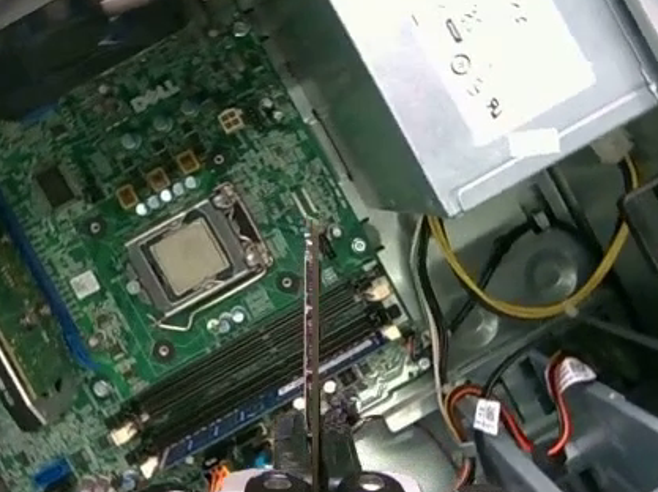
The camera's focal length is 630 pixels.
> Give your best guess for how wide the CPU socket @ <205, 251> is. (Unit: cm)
Something like 6.8cm.
